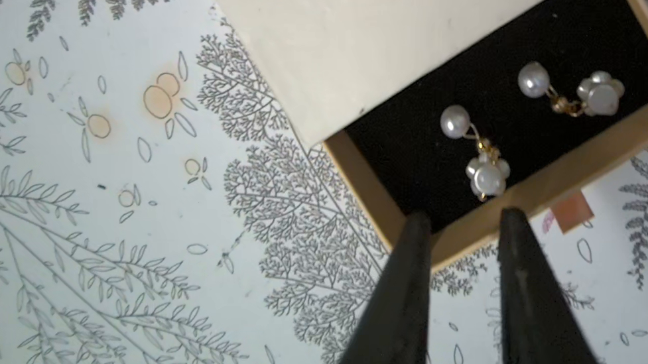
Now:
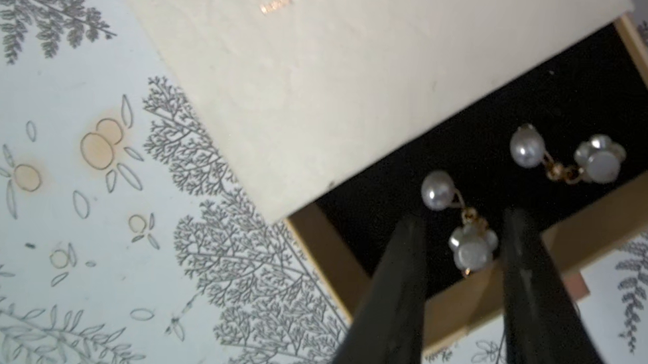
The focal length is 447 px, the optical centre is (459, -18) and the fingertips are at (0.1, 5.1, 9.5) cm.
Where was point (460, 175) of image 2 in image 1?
[475, 111]
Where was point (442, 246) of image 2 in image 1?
[459, 174]
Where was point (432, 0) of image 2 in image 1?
out of view
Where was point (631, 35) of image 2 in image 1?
out of view
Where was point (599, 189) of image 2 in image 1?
[601, 122]
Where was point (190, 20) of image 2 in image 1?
out of view
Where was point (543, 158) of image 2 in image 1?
[548, 90]
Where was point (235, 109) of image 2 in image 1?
[279, 45]
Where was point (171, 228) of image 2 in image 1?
[221, 171]
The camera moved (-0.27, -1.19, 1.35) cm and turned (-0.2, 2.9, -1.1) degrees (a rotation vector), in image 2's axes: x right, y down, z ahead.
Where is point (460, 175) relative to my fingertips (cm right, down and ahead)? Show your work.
In image 1: (475, 111)
Lens distortion: small
With the camera's turn undone = (475, 111) rotated by (0.2, -2.9, 1.1) degrees = (450, 109)
Disparity in y = 109 − 175 = -66 px
Pixels from centre = 109 − (-18) = 127 px
Depth = (focal length × move down − pixels from centre × move ahead) ÷ disparity = (447 × (-1.19) − 127 × 1.35) ÷ (-66) = (-531.93 − 171.45) ÷ (-66) = -703.38 ÷ (-66) = 10.7 cm
Right of the camera ≈ 0.0 cm
Down from the camera ≈ 4.3 cm
Offset = (right, down, depth) − fingertips = (0.0, 4.3, 10.7) − (0.1, 5.1, 9.5) = (-0.1, -0.8, 1.2) cm
If I closed now, would that point be between the fingertips? maybe
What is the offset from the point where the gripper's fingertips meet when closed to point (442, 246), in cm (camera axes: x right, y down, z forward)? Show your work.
In image 1: (459, 174)
Lens distortion: small
With the camera's turn undone = (459, 174) rotated by (0.2, -2.9, 1.1) degrees = (433, 172)
Disparity in y = 172 − 246 = -74 px
Pixels from centre = 172 − (-18) = 190 px
Depth = (focal length × move down − pixels from centre × move ahead) ÷ disparity = (447 × (-1.19) − 190 × 1.35) ÷ (-74) = (-531.93 − 256.5) ÷ (-74) = -788.43 ÷ (-74) = 10.7 cm
Right of the camera ≈ -0.4 cm
Down from the camera ≈ 6.0 cm
Offset = (right, down, depth) − fingertips = (-0.4, 6.0, 10.7) − (0.1, 5.1, 9.5) = (-0.5, 0.9, 1.2) cm
If I closed now, would that point be between the fingertips? maybe
